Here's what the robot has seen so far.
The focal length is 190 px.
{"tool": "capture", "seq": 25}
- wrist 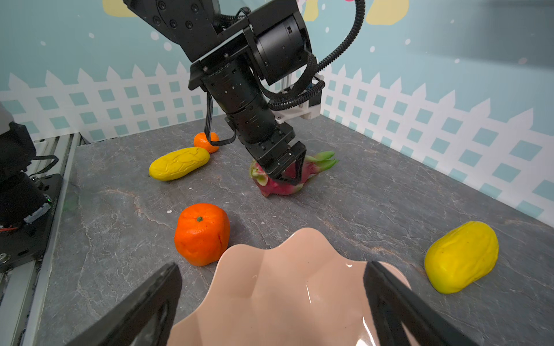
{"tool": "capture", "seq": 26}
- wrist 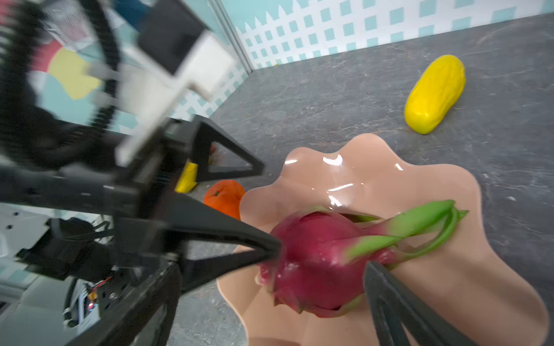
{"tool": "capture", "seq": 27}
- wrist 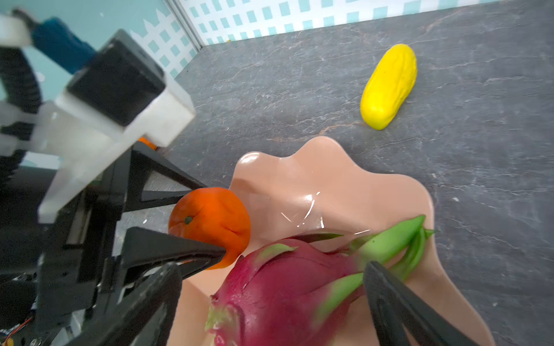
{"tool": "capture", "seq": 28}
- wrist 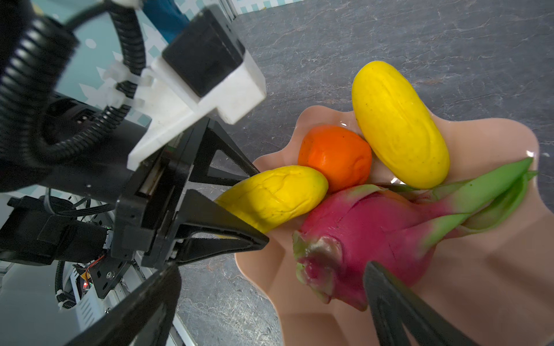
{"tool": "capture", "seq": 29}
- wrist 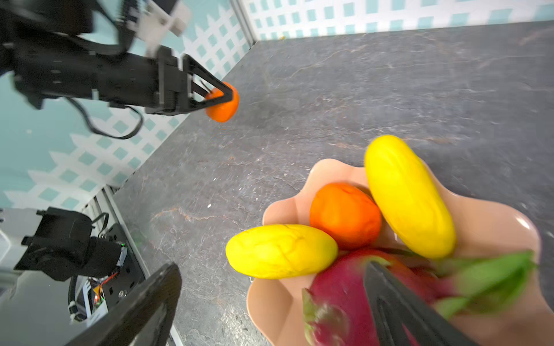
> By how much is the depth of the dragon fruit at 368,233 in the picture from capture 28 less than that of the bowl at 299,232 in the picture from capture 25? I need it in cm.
11
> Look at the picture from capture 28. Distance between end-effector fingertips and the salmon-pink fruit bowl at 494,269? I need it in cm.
18
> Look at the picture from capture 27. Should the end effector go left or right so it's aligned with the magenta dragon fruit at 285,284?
right
